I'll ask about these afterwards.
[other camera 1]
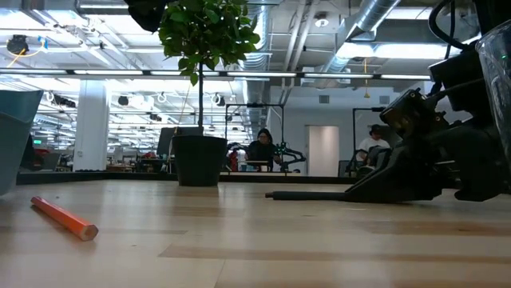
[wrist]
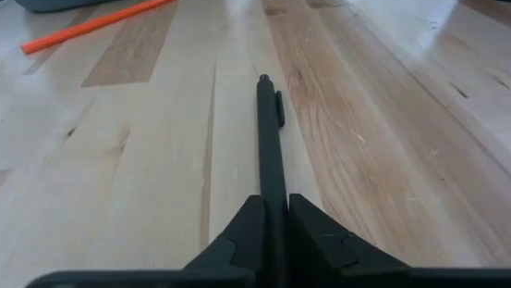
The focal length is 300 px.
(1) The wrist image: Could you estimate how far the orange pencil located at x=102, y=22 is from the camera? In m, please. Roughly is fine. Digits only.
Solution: 0.26
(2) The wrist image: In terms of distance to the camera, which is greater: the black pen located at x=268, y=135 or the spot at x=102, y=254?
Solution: black pen located at x=268, y=135
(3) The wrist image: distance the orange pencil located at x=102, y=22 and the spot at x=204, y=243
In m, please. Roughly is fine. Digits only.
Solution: 0.24
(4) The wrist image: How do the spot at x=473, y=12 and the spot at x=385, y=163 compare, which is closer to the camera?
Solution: spot at x=385, y=163
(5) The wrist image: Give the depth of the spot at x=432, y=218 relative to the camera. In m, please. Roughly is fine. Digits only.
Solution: 0.11
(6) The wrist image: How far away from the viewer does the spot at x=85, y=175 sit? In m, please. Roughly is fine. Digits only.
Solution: 0.13
